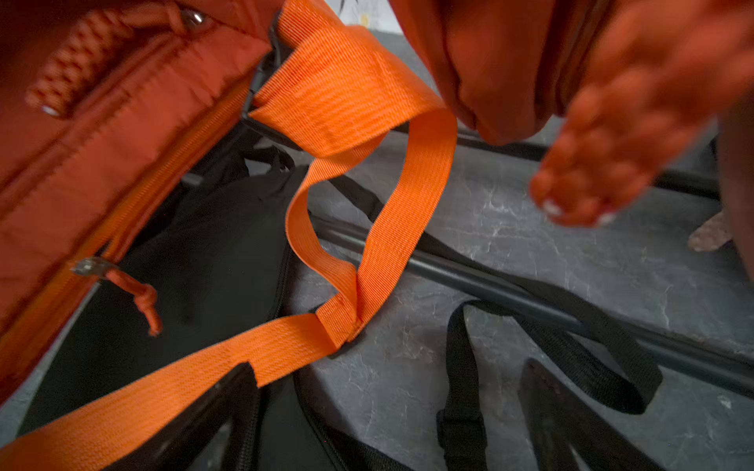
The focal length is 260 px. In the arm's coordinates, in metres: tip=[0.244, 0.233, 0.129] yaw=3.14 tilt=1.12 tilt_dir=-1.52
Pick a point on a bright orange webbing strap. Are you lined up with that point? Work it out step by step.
Bright orange webbing strap: pixel (341, 92)
Spot straight below the gripper: (402, 412)
Gap right in the picture: about -0.013 m
Gap up in the picture: about 0.100 m
Picture right, in the arm's axes = (cos(yaw), sin(yaw)) = (cos(3.14), sin(3.14)) = (-1.000, 0.002)
Picture up, in the arm's axes = (-sin(yaw), cos(yaw)) = (-0.002, -1.000)
Move = gap right * picture right + gap up * picture up = -0.013 * (-1.000, 0.002) + 0.100 * (-0.002, -1.000) = (0.013, -0.100) m
New position = tip + move = (0.244, 0.233) + (0.013, -0.100) = (0.257, 0.133) m
Distance to move = sqrt(0.013^2 + (-0.100)^2) = 0.101 m
Lined up (within 0.02 m)? 0.101 >= 0.02, so no
